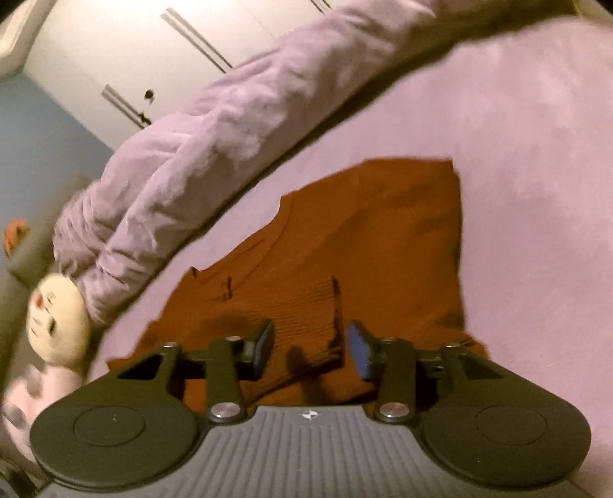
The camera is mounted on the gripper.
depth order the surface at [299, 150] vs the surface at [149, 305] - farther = surface at [149, 305]
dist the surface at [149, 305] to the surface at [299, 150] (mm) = 401
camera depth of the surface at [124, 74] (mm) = 1521
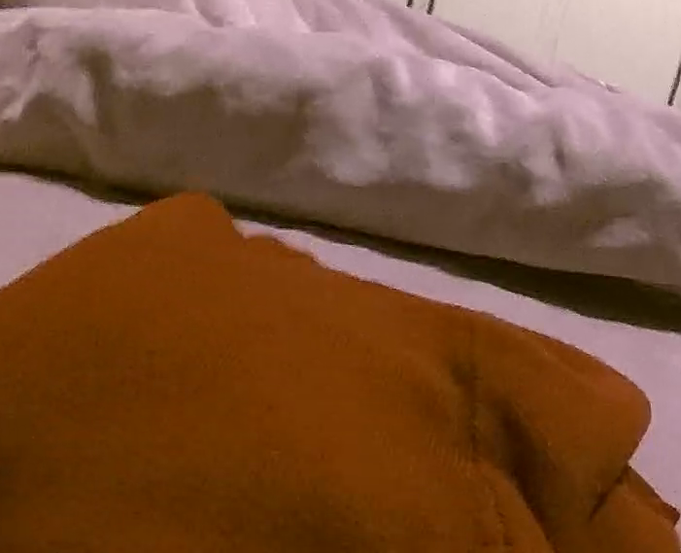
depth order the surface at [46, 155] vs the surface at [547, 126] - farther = surface at [46, 155]
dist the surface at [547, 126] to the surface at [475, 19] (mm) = 1737
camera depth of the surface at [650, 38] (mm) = 1888
